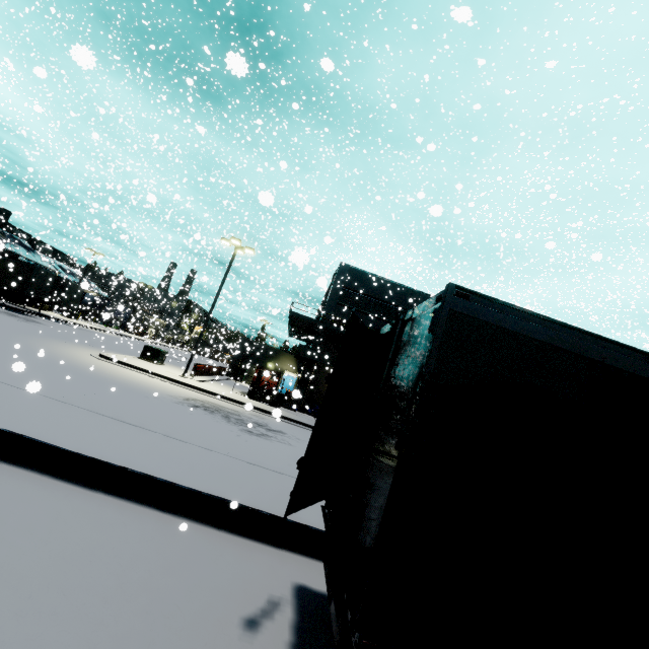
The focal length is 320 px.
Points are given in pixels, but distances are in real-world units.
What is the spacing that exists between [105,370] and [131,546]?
13939mm

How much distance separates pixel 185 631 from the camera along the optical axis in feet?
11.0

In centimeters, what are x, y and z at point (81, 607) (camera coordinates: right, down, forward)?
(-240, 280, 320)

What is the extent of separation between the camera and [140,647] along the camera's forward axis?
9.92ft

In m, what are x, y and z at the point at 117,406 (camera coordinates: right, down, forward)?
(-6.49, 2.55, 10.15)

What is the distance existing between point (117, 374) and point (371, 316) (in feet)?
67.2

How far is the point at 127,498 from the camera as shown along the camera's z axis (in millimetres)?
5473

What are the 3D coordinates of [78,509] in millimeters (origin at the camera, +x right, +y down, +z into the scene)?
(-3585, 2698, 4730)

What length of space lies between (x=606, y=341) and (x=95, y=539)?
624 cm

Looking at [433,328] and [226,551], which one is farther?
[226,551]

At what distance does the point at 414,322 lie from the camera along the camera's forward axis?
11.7 ft

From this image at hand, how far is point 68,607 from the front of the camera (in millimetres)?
3156

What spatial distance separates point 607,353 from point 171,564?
5516 millimetres

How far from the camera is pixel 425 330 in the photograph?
307 cm

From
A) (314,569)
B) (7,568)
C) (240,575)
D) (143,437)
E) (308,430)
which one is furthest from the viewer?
(308,430)

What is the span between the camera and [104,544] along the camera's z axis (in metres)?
4.21

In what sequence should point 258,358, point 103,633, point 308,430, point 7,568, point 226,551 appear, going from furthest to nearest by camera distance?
point 258,358 → point 308,430 → point 226,551 → point 7,568 → point 103,633

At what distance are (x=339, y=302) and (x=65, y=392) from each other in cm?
2528

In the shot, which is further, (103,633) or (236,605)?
(236,605)

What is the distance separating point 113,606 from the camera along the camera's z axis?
10.9ft

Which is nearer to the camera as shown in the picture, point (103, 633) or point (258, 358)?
point (103, 633)

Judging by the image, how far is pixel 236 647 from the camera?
3.37m

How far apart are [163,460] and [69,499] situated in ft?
5.32
